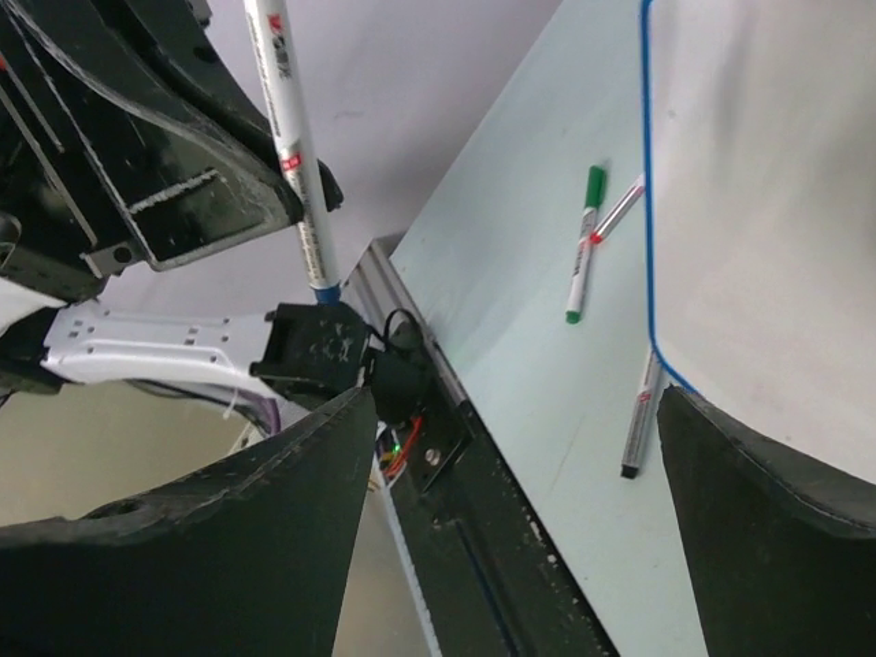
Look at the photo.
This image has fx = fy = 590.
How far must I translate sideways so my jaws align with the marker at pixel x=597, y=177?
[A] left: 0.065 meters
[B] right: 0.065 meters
[B] right: 0.065 meters
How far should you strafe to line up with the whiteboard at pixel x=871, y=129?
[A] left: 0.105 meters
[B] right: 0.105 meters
[B] right: 0.105 meters
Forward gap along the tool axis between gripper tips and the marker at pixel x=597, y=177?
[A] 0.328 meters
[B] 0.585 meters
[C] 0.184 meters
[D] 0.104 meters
[A] 0.328 meters
